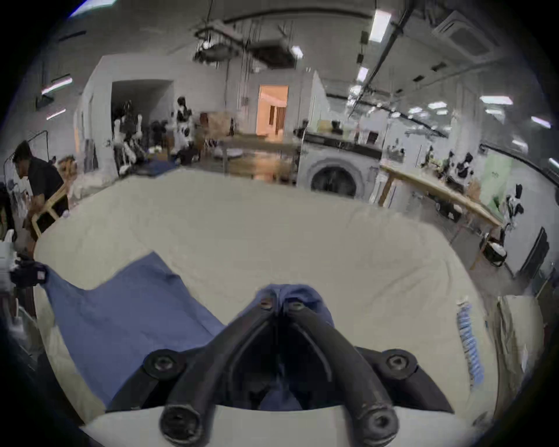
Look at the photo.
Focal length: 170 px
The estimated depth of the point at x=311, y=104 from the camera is 491.1 cm.
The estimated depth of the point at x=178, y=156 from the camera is 301.9 cm.
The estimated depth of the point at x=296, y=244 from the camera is 45.1 cm.
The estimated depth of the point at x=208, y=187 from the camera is 73.9 cm.
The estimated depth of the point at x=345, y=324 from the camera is 26.4 cm.
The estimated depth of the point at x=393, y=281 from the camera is 35.3 cm.
